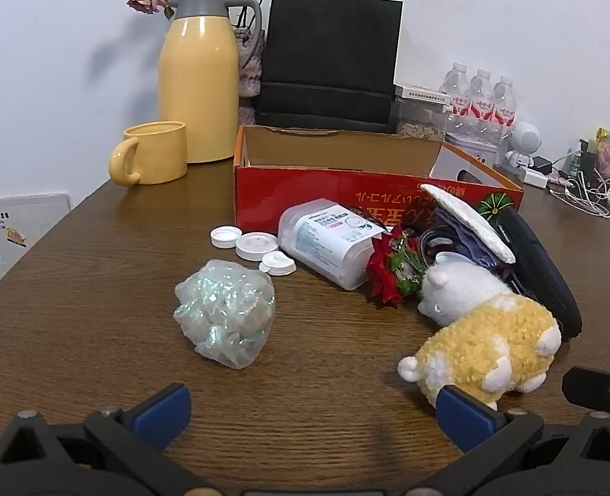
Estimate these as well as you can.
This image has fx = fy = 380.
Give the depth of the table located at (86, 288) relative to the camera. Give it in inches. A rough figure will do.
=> 11 in.
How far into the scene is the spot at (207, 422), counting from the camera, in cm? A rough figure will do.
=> 19 cm.
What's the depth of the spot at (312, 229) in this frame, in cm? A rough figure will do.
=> 31 cm.
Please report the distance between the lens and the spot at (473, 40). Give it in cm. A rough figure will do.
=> 72 cm.
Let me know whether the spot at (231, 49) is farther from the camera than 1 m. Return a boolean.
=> False
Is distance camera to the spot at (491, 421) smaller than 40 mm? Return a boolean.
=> False
